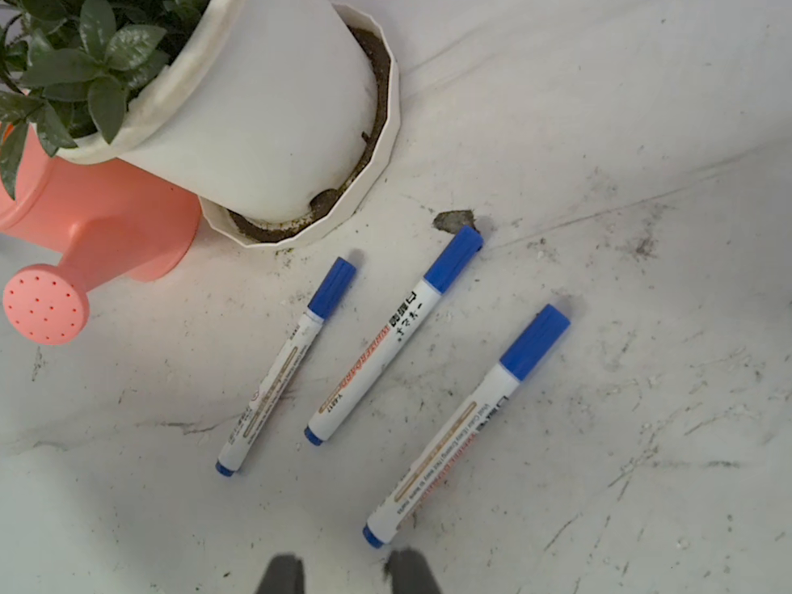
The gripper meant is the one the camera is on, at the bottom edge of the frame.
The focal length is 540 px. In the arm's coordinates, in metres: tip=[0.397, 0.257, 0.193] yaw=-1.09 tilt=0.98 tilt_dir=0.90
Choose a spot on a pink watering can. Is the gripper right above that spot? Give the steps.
Pink watering can: at (112, 216)
Going straight down, the gripper lands at: (554, 547)
Gap right in the picture ≈ -0.227 m
Gap up in the picture ≈ 0.174 m
Picture right, in the arm's axes = (cos(yaw), sin(yaw)) = (cos(-1.09), sin(-1.09)) = (0.462, -0.887)
Picture up, in the arm's axes = (-sin(yaw), cos(yaw)) = (0.887, 0.462)
Move = gap right · picture right + gap up · picture up = -0.227 · (0.462, -0.887) + 0.174 · (0.887, 0.462) = (0.049, 0.282) m
New position = tip + move = (0.397, 0.257) + (0.049, 0.282) = (0.446, 0.539) m
Length of the move = √(0.049² + 0.282²) = 0.286 m
Lined up (within 0.02 m)? 0.286 ≥ 0.02, so no
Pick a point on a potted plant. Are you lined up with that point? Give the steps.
Potted plant: at (183, 101)
Going straight down, the gripper lands at: (554, 547)
Gap right in the picture ≈ -0.098 m
Gap up in the picture ≈ 0.160 m
Picture right, in the arm's axes = (cos(yaw), sin(yaw)) = (cos(-1.09), sin(-1.09)) = (0.462, -0.887)
Picture up, in the arm's axes = (-sin(yaw), cos(yaw)) = (0.887, 0.462)
Move = gap right · picture right + gap up · picture up = -0.098 · (0.462, -0.887) + 0.160 · (0.887, 0.462) = (0.097, 0.161) m
New position = tip + move = (0.397, 0.257) + (0.097, 0.161) = (0.494, 0.418) m
Length of the move = √(0.097² + 0.161²) = 0.188 m
Lined up (within 0.02 m)? 0.188 ≥ 0.02, so no
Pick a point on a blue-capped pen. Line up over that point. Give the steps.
Blue-capped pen: at (328, 297)
Going straight down, the gripper lands at: (554, 547)
Gap right in the picture ≈ -0.106 m
Gap up in the picture ≈ 0.121 m
Picture right, in the arm's axes = (cos(yaw), sin(yaw)) = (cos(-1.09), sin(-1.09)) = (0.462, -0.887)
Picture up, in the arm's axes = (-sin(yaw), cos(yaw)) = (0.887, 0.462)
Move = gap right · picture right + gap up · picture up = -0.106 · (0.462, -0.887) + 0.121 · (0.887, 0.462) = (0.058, 0.150) m
New position = tip + move = (0.397, 0.257) + (0.058, 0.150) = (0.455, 0.407) m
Length of the move = √(0.058² + 0.150²) = 0.161 m
Lined up before moving (within 0.02 m)? 0.161 ≥ 0.02, so no
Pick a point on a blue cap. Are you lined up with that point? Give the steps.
Blue cap: at (549, 327)
Going straight down, the gripper lands at: (554, 547)
Gap right in the picture ≈ 0.013 m
Gap up in the picture ≈ 0.085 m
Picture right, in the arm's axes = (cos(yaw), sin(yaw)) = (cos(-1.09), sin(-1.09)) = (0.462, -0.887)
Picture up, in the arm's axes = (-sin(yaw), cos(yaw)) = (0.887, 0.462)
Move = gap right · picture right + gap up · picture up = 0.013 · (0.462, -0.887) + 0.085 · (0.887, 0.462) = (0.081, 0.028) m
New position = tip + move = (0.397, 0.257) + (0.081, 0.028) = (0.478, 0.285) m
Length of the move = √(0.081² + 0.028²) = 0.086 m
Lined up (within 0.02 m)? 0.086 ≥ 0.02, so no
